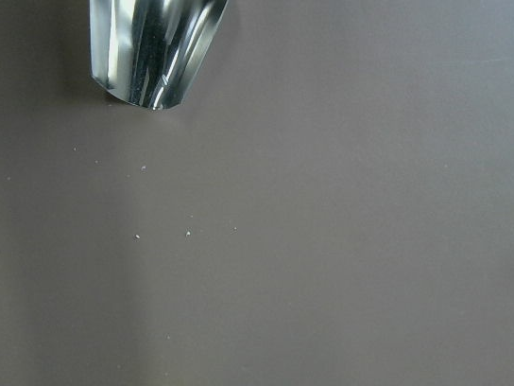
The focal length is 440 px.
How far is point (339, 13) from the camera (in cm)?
35.0
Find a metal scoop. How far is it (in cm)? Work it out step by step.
Position in the image: (160, 17)
Endpoints: (89, 20), (219, 20)
Size in pixels = 219 - 89 = 130 px
True size ≈ 9.0 cm
Distance from the camera = focal length × true size / size in pixels = 440 × 9.0 / 130 = 30.5 cm
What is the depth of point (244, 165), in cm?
35.2
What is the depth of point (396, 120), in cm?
36.1
